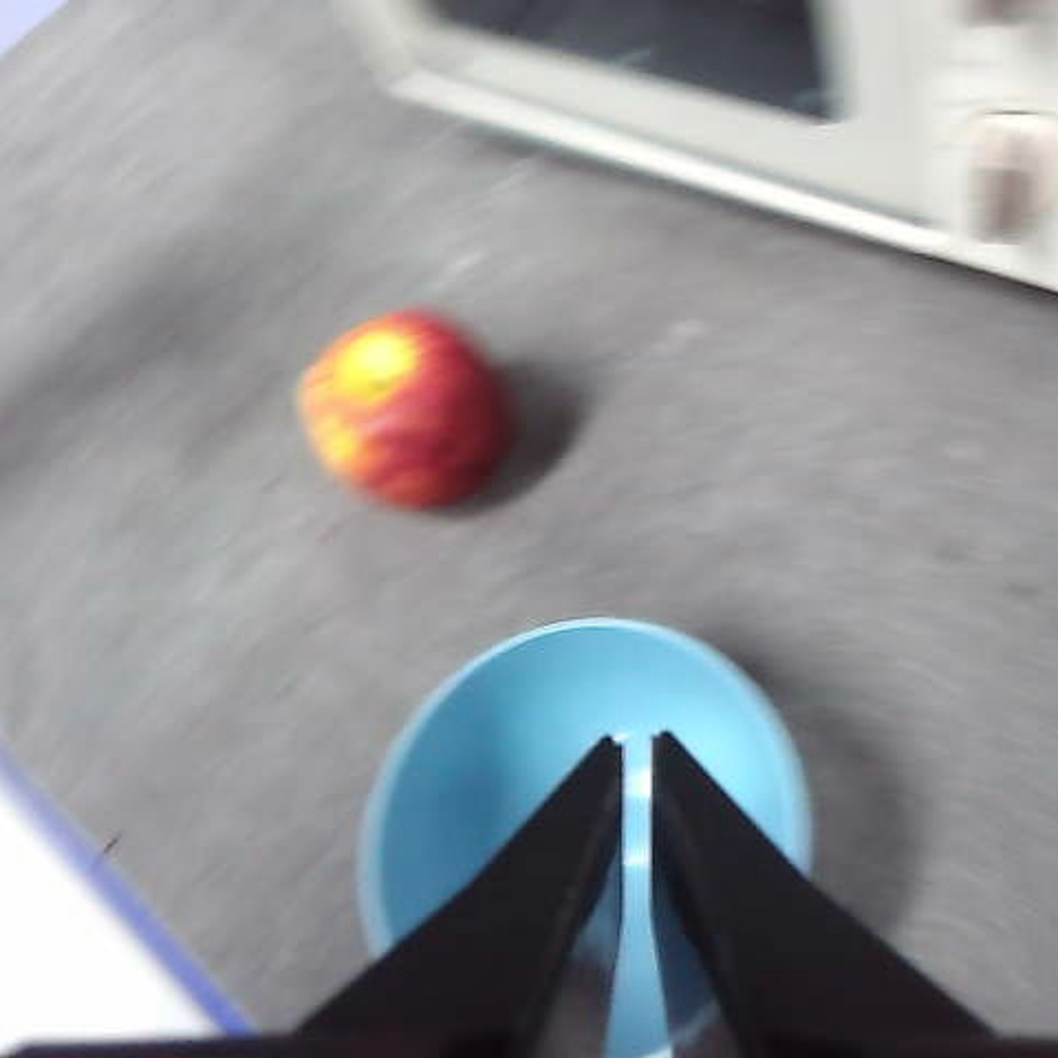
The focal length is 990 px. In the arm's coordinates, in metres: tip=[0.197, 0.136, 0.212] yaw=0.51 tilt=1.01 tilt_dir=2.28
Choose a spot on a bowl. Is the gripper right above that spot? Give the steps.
Bowl: pixel (505, 750)
Going straight down, the gripper lands at: (838, 1019)
Offset right in the picture ≈ -0.092 m
Offset up in the picture ≈ 0.075 m
Picture right, in the arm's axes = (cos(yaw), sin(yaw)) = (cos(0.51), sin(0.51)) = (0.873, 0.488)
Picture up, in the arm's axes = (-sin(yaw), cos(yaw)) = (-0.488, 0.873)
Move = offset right · picture right + offset up · picture up = -0.092 · (0.873, 0.488) + 0.075 · (-0.488, 0.873) = (-0.117, 0.021) m
New position = tip + move = (0.197, 0.136) + (-0.117, 0.021) = (0.080, 0.157) m
Distance to move = √((-0.117)² + 0.021²) = 0.119 m
Lined up (within 0.02 m)? 0.119 ≥ 0.02, so no
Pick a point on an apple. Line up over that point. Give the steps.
Apple: pixel (400, 406)
Going straight down, the gripper lands at: (838, 1019)
Offset right in the picture ≈ -0.123 m
Offset up in the picture ≈ 0.189 m
Picture right, in the arm's axes = (cos(yaw), sin(yaw)) = (cos(0.51), sin(0.51)) = (0.873, 0.488)
Picture up, in the arm's axes = (-sin(yaw), cos(yaw)) = (-0.488, 0.873)
Move = offset right · picture right + offset up · picture up = -0.123 · (0.873, 0.488) + 0.189 · (-0.488, 0.873) = (-0.200, 0.105) m
New position = tip + move = (0.197, 0.136) + (-0.200, 0.105) = (-0.003, 0.241) m
Distance to move = √((-0.200)² + 0.105²) = 0.226 m
Lined up already (within 0.02 m)? 0.226 ≥ 0.02, so no
